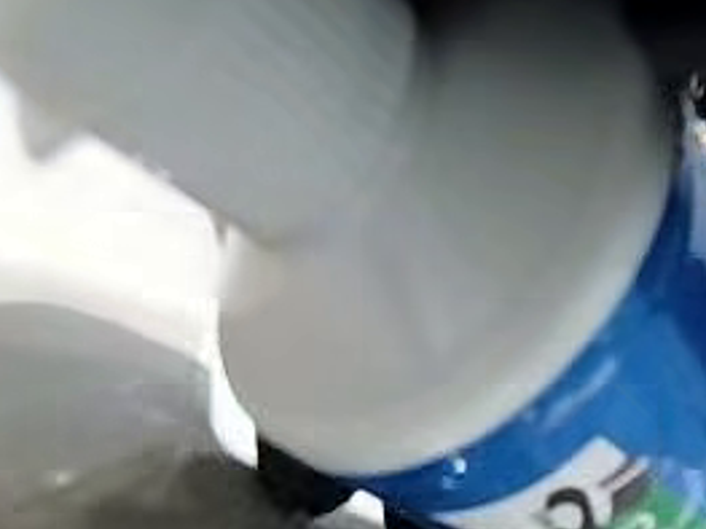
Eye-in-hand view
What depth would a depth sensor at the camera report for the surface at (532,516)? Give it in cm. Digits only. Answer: 8.4
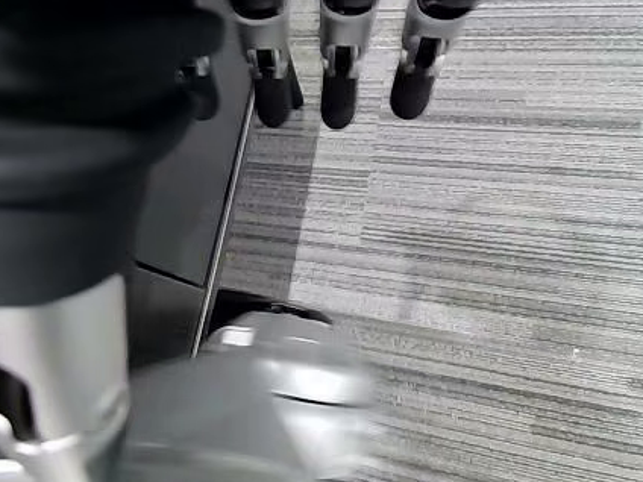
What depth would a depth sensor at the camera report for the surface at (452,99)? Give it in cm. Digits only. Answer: 67.6
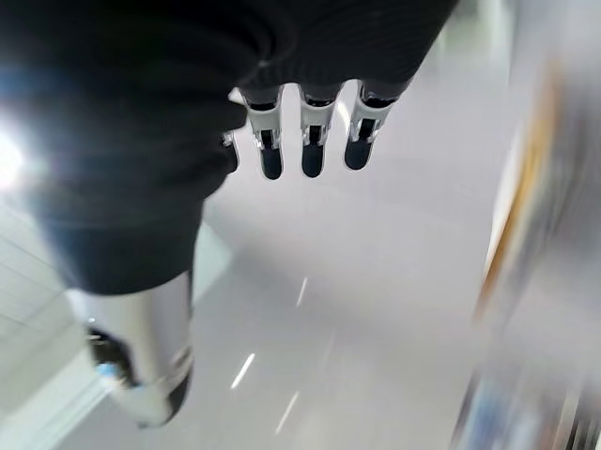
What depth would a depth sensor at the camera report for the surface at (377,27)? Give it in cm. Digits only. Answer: 6.7
